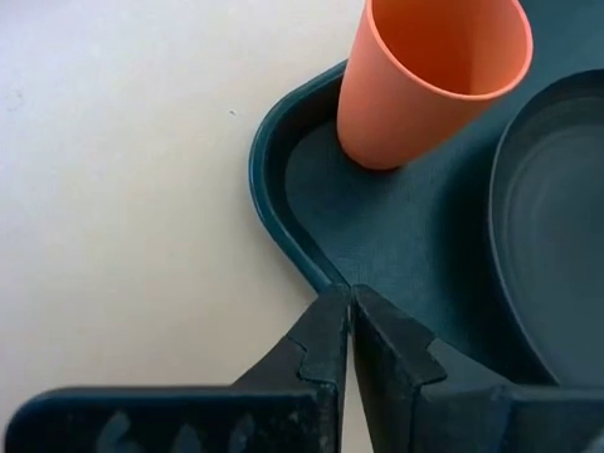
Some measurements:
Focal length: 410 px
Could you check if point (x=160, y=292) is closer to the camera than 100 millimetres? Reply YES or NO.
=> NO.
Work out how far point (x=137, y=282) is from the camera's viewpoint. [millimeters]
=> 235 millimetres.
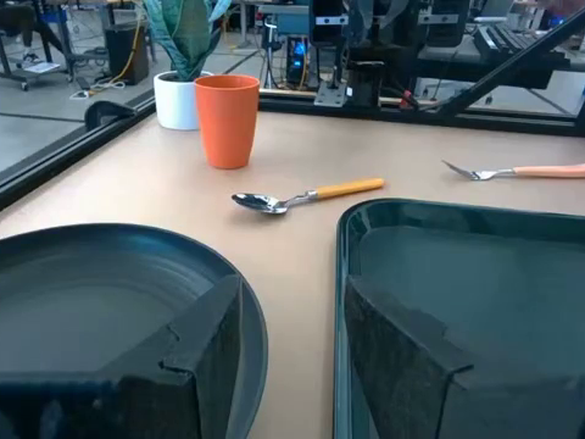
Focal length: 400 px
Could you check if point (x=27, y=255) is closer to the camera than 700 millimetres? Reply YES or NO.
=> YES.
Work out how far point (x=172, y=44) is from the camera's viewpoint. [millimeters]
=> 565 millimetres.
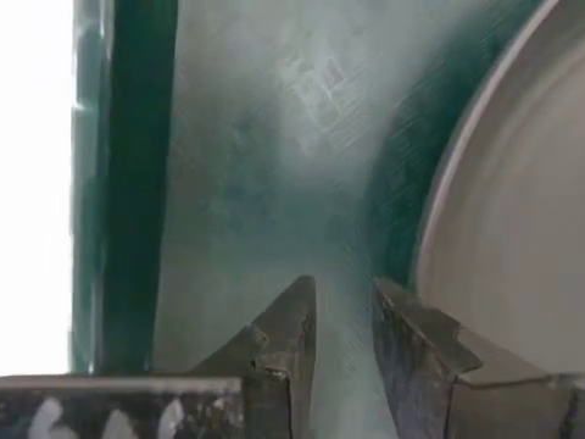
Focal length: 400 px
Could you check if point (x=517, y=296) is closer to the camera than 93 millimetres? Reply YES or NO.
=> NO.
Work out how far point (x=240, y=74) is from the camera's viewpoint. [millimeters]
=> 132 millimetres.
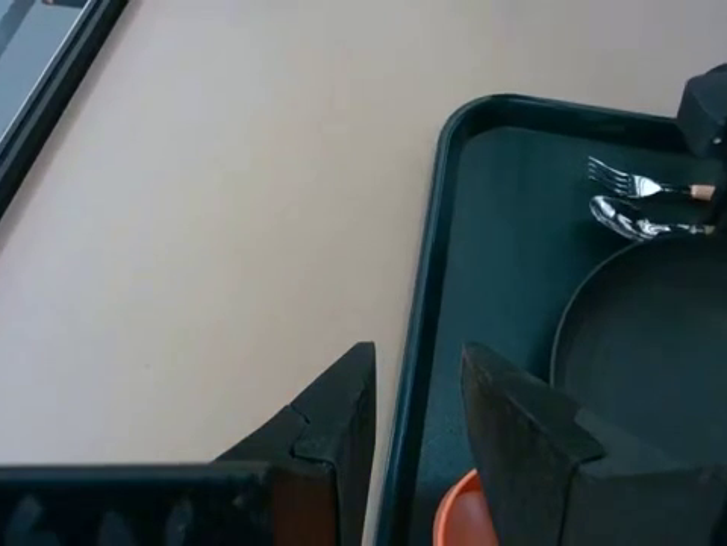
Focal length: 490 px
Could you check if point (x=235, y=29) is closer to the camera than 300 millimetres? Reply YES or NO.
=> NO.
Work out how far point (x=509, y=272) is from the camera's viewpoint. [millimeters]
=> 406 millimetres.
